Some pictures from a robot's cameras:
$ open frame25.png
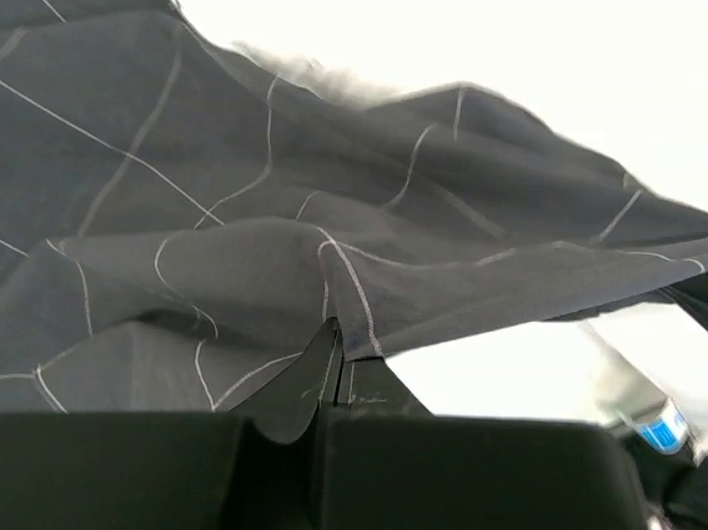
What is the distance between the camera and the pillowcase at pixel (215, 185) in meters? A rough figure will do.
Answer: The estimated depth of the pillowcase at pixel (215, 185) from the camera is 0.35 m.
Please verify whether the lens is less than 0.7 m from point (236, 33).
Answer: Yes.
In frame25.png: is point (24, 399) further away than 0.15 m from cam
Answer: Yes.
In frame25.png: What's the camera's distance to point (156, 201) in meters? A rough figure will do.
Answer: Seen from the camera, point (156, 201) lies at a depth of 0.35 m.
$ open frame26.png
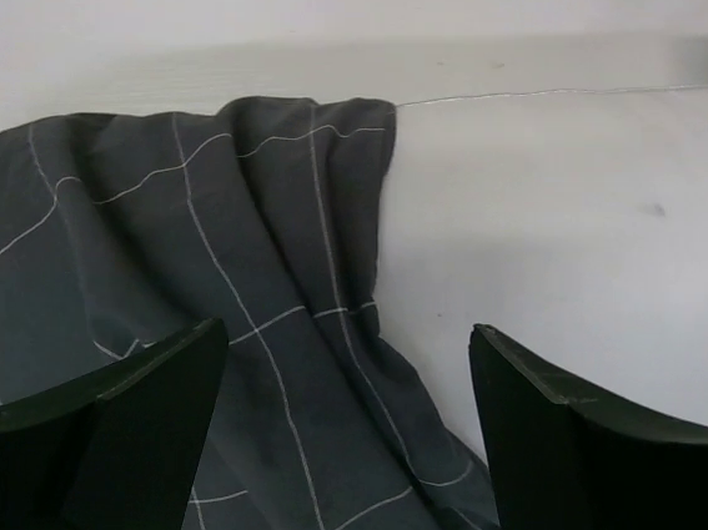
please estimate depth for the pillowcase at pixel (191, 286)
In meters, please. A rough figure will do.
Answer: The camera is separated from the pillowcase at pixel (191, 286) by 0.23 m.
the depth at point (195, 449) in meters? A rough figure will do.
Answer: From the viewpoint of this photo, point (195, 449) is 0.12 m away.
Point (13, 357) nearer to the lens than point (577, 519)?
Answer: No.
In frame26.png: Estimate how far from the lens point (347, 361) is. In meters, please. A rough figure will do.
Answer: Measured from the camera, point (347, 361) is 0.21 m away.
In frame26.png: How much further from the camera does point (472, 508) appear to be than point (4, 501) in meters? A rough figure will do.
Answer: Subtracting the depth of point (4, 501) from that of point (472, 508) gives 0.17 m.
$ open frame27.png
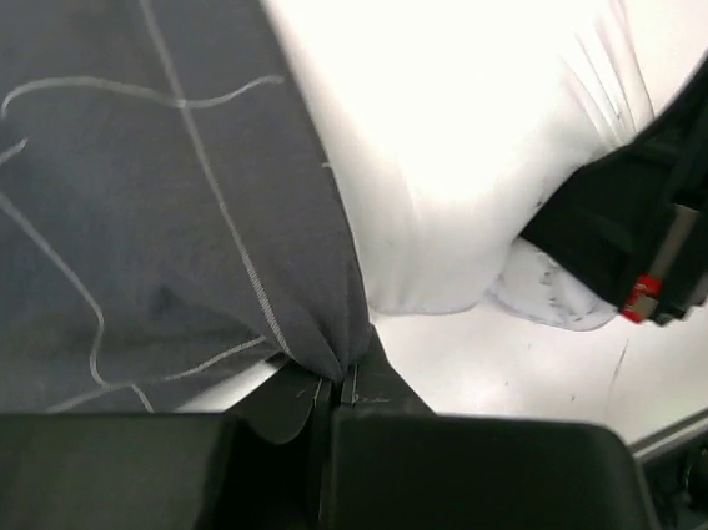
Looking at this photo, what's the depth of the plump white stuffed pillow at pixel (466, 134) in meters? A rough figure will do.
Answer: From the lens, the plump white stuffed pillow at pixel (466, 134) is about 0.21 m away.
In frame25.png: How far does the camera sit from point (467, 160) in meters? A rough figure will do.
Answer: Point (467, 160) sits 0.30 m from the camera.
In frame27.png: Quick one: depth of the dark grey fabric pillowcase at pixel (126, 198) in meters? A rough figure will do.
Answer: By my estimate, the dark grey fabric pillowcase at pixel (126, 198) is 0.22 m from the camera.
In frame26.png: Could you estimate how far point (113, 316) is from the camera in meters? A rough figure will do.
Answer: Point (113, 316) is at a depth of 0.21 m.
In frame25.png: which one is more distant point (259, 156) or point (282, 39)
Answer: Seen from the camera, of point (259, 156) and point (282, 39) the further one is point (259, 156).
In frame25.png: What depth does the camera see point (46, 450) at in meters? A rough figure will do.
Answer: The distance from the camera to point (46, 450) is 0.03 m.
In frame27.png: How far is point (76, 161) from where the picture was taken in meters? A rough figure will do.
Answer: Relative to the camera, point (76, 161) sits at a depth of 0.22 m.
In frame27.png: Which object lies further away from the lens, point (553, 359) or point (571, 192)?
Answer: Checking point (553, 359) against point (571, 192), the farther from the camera turns out to be point (553, 359).
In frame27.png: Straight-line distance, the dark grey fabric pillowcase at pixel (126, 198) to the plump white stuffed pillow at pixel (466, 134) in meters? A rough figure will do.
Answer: The vector from the dark grey fabric pillowcase at pixel (126, 198) to the plump white stuffed pillow at pixel (466, 134) has a length of 0.15 m.
